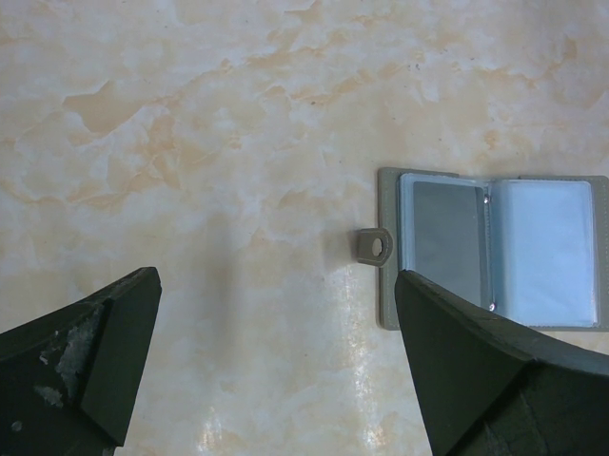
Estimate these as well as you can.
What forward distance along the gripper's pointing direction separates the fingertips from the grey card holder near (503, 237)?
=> 87 mm
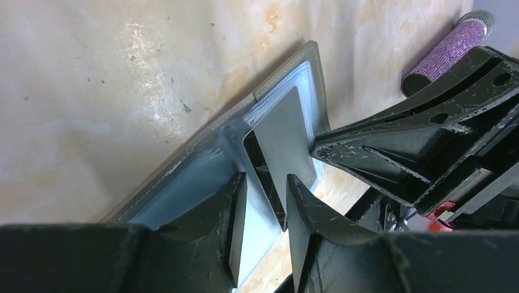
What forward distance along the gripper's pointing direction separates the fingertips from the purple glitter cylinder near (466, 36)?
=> 255 mm
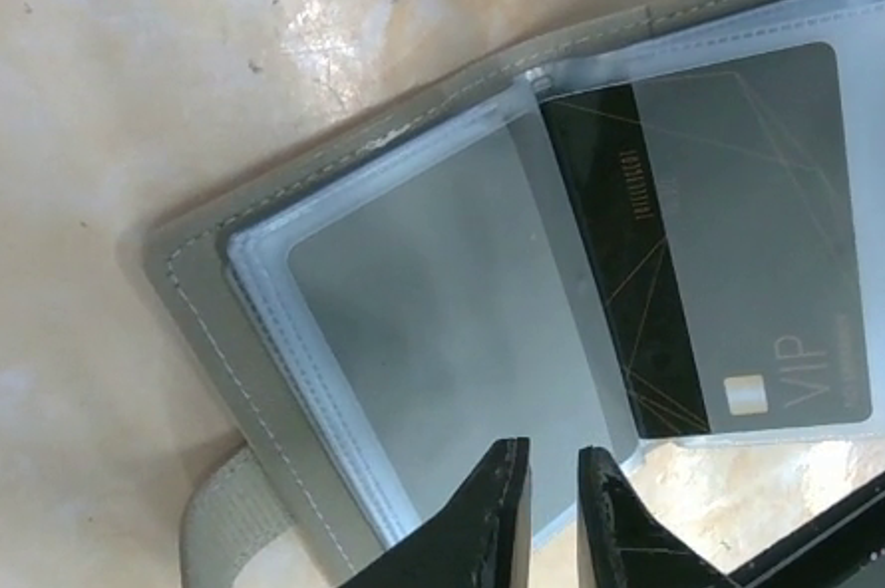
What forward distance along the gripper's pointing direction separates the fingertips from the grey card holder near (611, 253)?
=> 47 mm
